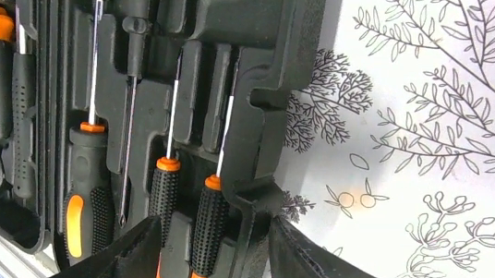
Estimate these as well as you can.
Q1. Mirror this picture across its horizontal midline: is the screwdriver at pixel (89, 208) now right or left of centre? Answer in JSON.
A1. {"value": "left"}

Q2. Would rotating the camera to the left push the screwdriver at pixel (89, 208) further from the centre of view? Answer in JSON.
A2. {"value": "no"}

